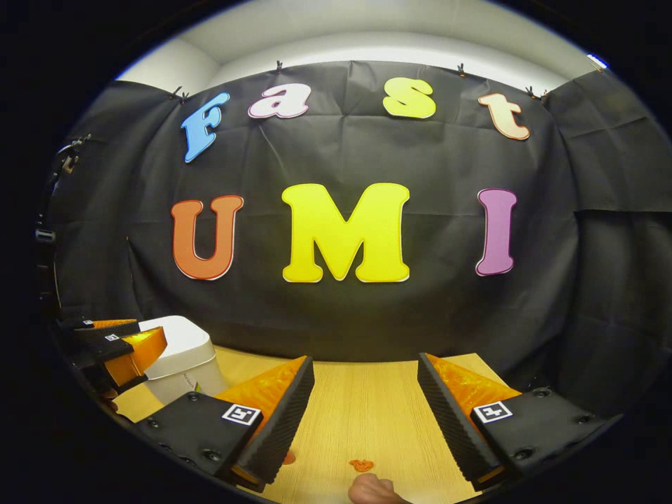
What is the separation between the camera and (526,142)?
1.856 feet

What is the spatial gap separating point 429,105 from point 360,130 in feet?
1.043

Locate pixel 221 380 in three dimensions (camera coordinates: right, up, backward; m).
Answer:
(-0.251, -0.294, -0.352)

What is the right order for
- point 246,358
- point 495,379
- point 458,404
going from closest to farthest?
point 458,404 < point 495,379 < point 246,358

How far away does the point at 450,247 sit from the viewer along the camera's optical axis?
0.606 metres

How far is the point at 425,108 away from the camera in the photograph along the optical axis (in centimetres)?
62.9

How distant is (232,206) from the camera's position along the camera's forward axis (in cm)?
67.4

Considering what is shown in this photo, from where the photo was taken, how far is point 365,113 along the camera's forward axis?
0.647 m

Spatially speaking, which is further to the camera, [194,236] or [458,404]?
[194,236]

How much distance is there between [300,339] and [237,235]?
42.7 centimetres

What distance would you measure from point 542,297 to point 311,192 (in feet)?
3.114

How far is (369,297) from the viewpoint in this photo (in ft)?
2.068

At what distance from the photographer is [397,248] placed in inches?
24.31

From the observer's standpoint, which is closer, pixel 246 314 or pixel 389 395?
pixel 389 395

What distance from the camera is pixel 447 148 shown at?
2.022ft

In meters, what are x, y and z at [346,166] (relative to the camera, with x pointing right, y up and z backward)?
(0.027, 0.294, -0.644)

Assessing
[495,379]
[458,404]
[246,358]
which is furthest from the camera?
[246,358]

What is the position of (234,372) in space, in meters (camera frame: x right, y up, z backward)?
(-0.352, -0.441, -0.591)

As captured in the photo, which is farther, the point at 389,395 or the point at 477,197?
the point at 477,197

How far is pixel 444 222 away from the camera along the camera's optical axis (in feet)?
2.003

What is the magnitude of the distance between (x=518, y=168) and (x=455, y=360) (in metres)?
0.841

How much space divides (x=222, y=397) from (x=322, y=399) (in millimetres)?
551

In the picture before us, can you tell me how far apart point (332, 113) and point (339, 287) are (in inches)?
26.37
